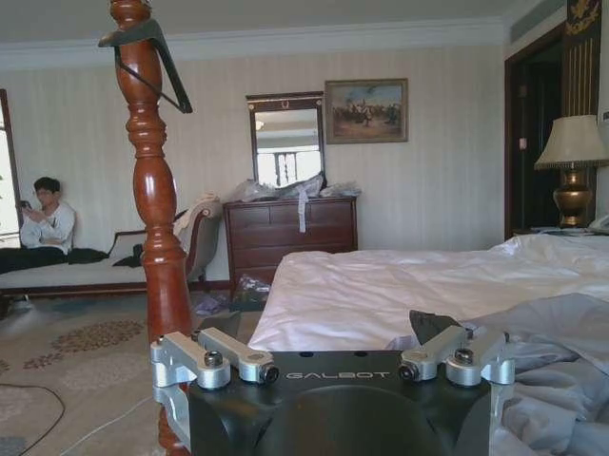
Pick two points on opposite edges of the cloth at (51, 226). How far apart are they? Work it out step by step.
Real span ~ 44.3 cm
Edge pixels: (24, 223), (72, 229)
Apparent span = sqrt((72 - 24)**2 + (229 - 223)**2) = 48 px
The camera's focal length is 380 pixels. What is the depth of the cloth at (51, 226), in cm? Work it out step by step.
Distance from the camera = focal length * real span / apparent span = 380 * 44.3 / 48 = 350.7 cm
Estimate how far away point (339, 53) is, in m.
3.66
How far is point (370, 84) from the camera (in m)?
3.68
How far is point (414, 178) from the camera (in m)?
3.79
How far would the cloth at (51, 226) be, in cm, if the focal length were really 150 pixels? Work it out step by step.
Distance from the camera = focal length * real span / apparent span = 150 * 44.3 / 48 = 138.4 cm
